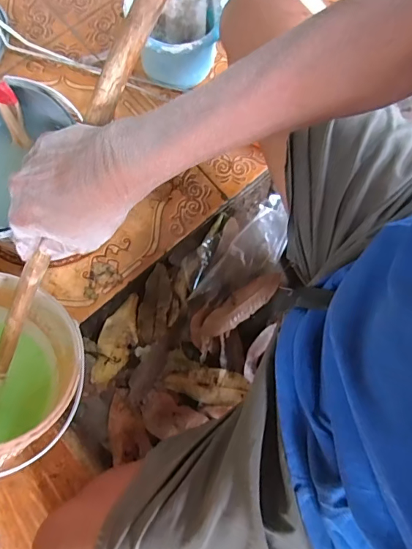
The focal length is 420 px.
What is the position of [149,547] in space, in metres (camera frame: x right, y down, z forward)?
(-0.056, 0.259, 0.413)

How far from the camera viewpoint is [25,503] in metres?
0.57

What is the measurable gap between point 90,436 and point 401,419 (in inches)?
17.92

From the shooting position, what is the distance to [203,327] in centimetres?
62.1

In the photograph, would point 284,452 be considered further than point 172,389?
No

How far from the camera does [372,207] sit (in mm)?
413

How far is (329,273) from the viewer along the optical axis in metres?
0.41

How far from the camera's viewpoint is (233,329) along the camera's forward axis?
64.1 centimetres

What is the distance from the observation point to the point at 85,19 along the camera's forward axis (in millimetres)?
685

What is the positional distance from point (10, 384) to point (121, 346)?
0.16 meters

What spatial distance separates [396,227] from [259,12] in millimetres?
276

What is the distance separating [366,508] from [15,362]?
0.41m

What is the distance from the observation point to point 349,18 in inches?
9.03

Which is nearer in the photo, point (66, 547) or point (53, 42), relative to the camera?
point (66, 547)

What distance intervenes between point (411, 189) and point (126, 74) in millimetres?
281

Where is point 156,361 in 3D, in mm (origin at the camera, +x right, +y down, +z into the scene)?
(-73, 121, 600)

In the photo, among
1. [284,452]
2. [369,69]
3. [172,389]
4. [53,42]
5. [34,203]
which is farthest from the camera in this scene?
[53,42]

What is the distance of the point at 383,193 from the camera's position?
1.339 feet

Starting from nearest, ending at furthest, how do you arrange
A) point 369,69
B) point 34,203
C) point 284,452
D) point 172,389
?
point 369,69 < point 34,203 < point 284,452 < point 172,389

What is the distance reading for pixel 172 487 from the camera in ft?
1.41

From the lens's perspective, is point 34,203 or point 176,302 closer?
point 34,203

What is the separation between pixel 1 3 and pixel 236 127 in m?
0.68

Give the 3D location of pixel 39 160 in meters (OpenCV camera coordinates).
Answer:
(-0.113, -0.078, 0.273)
